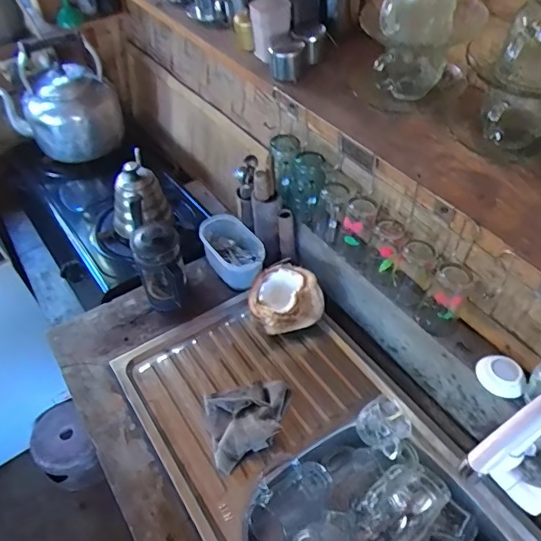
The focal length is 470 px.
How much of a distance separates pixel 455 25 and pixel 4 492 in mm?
1827

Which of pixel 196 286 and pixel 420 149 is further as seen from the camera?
pixel 196 286

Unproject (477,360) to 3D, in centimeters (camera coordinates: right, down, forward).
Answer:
(32.2, 14.0, 73.3)

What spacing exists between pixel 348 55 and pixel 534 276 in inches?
16.37

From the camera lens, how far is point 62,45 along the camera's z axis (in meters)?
1.317

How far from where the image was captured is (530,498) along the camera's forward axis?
613mm

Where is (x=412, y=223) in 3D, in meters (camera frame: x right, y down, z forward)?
(0.241, -0.079, 0.806)

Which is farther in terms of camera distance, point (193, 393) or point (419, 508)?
point (193, 393)

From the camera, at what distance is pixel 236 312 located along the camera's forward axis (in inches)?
37.93

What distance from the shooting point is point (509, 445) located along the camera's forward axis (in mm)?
422

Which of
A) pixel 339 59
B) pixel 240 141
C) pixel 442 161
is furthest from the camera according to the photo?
pixel 240 141

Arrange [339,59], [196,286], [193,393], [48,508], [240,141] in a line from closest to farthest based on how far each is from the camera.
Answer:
1. [339,59]
2. [193,393]
3. [196,286]
4. [240,141]
5. [48,508]

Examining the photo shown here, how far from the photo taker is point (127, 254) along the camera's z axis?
111.9 centimetres

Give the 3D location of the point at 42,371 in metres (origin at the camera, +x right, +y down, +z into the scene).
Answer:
(-0.719, 0.320, 1.467)

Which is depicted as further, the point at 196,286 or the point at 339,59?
the point at 196,286

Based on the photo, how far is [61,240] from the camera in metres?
1.613

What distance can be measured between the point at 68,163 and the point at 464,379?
46.95 inches

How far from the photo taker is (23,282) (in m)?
1.225

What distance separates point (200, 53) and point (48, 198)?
638 millimetres

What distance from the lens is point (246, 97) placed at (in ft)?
3.603

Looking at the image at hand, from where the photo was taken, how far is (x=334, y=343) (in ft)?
3.050

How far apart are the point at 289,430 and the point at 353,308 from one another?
269mm

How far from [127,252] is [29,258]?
14.30 inches
